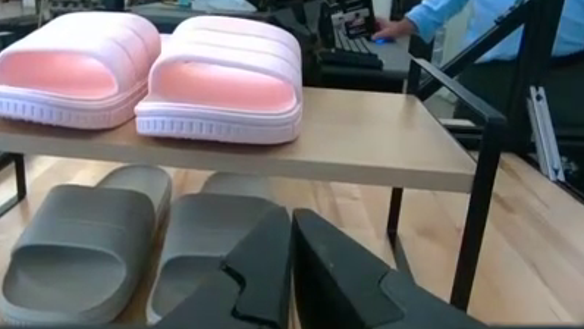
Could you tell me how far apart the spot at (87, 146) and the spot at (297, 284) really are (inches)?
=> 9.6 inches.
Quick sanity check: the spot at (297, 284) more than 3 inches out from the camera?
=> Yep.
The spot at (18, 71) — depth (inches)?
=> 11.8 inches.
How much farther from the camera is the spot at (278, 40) than the spot at (87, 146) (inches)?
=> 2.9 inches.
